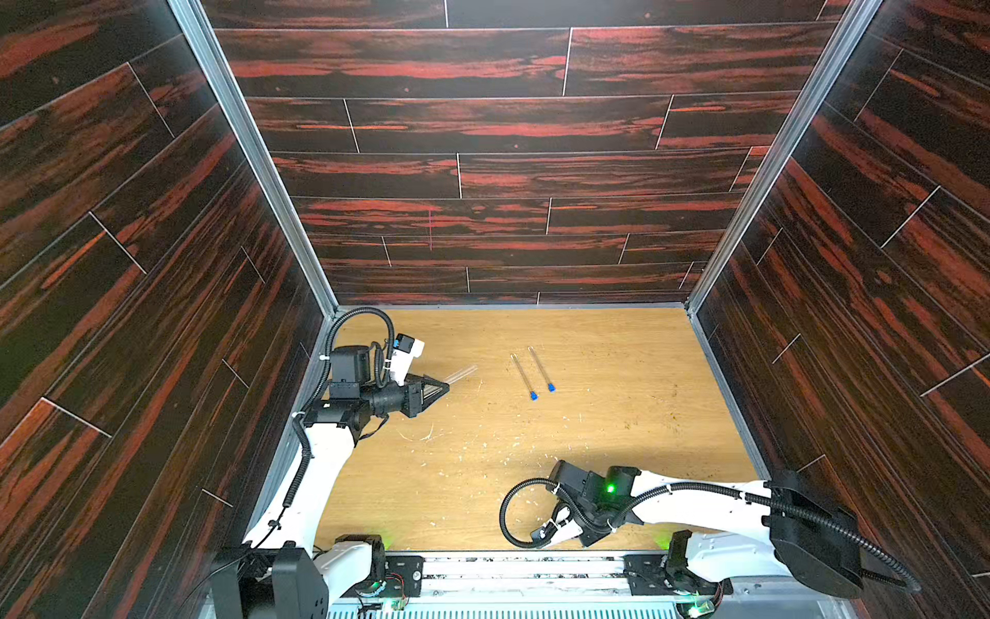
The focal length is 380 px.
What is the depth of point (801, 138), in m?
0.825
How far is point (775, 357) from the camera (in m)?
0.882
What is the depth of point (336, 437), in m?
0.529
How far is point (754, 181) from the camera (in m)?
0.923
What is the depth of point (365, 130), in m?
0.832
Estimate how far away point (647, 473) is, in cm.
57.9
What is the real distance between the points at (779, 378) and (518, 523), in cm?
68.9
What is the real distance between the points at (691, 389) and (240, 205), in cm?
118.6
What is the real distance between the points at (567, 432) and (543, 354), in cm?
25.2
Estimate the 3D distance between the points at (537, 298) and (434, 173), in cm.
50.5
